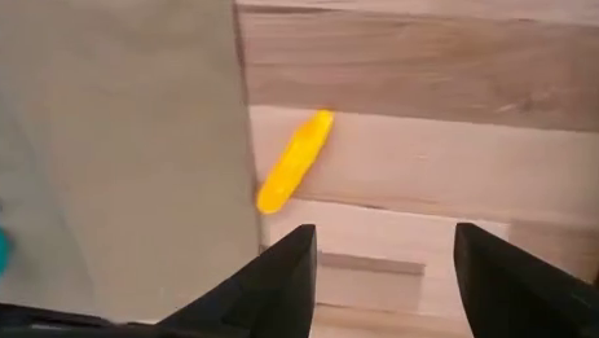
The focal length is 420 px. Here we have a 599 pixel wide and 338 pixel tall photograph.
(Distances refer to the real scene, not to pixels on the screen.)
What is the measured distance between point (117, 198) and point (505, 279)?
8.91 inches

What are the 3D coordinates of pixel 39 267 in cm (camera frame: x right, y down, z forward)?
(-17.4, 6.7, 30.5)

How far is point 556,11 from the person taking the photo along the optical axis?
0.147 m

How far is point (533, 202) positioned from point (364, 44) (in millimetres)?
113

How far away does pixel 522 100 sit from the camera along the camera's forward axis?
0.168 metres

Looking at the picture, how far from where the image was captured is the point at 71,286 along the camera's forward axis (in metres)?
0.311

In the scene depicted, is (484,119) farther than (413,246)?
No

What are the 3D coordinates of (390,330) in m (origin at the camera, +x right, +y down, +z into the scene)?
(0.060, 0.106, 0.271)

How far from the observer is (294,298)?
3.18 inches

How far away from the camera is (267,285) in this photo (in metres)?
0.073

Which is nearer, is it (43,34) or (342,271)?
(43,34)

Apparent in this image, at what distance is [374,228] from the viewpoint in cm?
22.5

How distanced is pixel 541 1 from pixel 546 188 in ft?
0.286

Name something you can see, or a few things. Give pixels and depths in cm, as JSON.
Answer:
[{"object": "carrot", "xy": [294, 162], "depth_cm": 19.9}]

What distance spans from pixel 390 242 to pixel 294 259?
0.508ft

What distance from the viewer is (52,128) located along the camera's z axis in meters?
0.232

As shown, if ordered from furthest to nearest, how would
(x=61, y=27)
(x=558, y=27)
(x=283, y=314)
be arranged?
(x=61, y=27)
(x=558, y=27)
(x=283, y=314)

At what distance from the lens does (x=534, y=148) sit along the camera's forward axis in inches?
7.01
